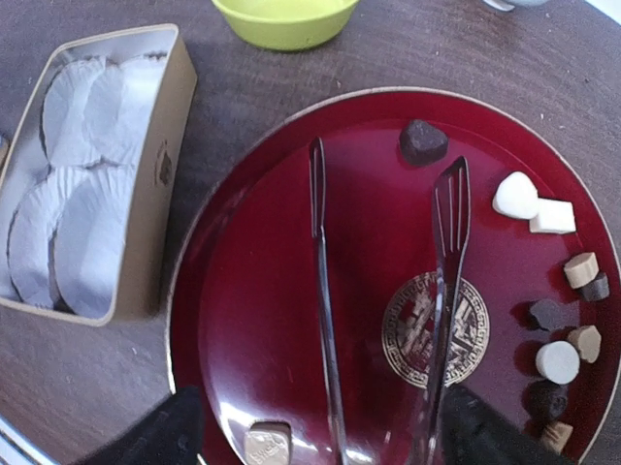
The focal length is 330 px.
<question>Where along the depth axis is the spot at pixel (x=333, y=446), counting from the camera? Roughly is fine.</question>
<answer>Maybe 0.16 meters.</answer>
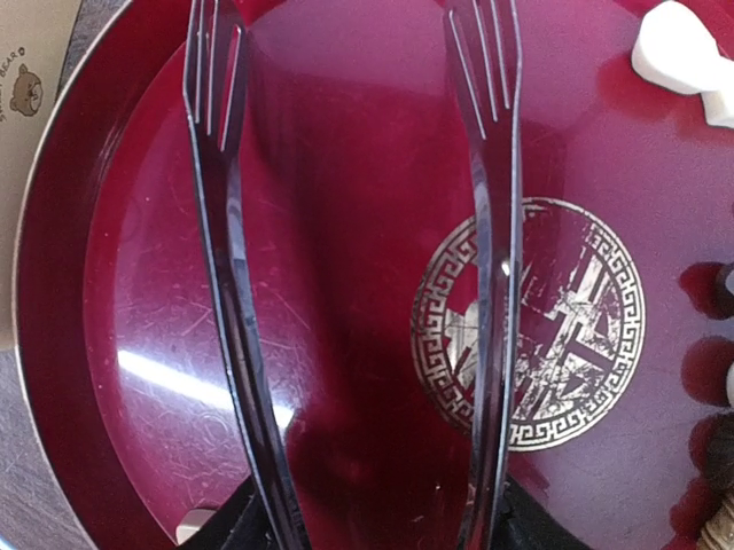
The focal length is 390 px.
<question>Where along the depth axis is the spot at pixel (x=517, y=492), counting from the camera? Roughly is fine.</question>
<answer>Maybe 0.07 meters.</answer>
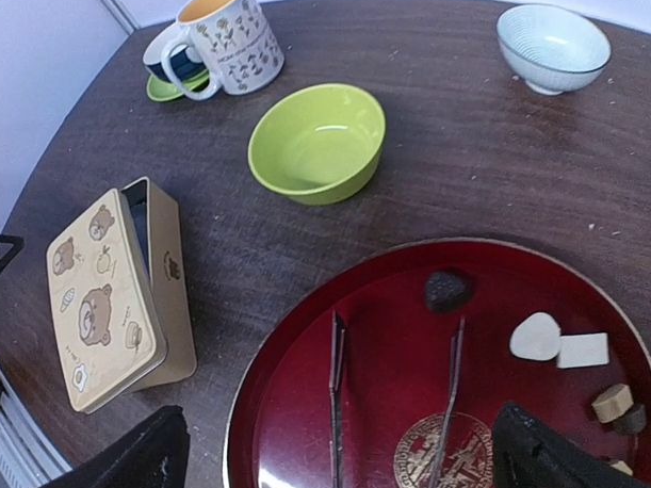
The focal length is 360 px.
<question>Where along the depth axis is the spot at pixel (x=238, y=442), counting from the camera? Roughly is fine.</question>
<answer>Maybe 0.23 meters.</answer>
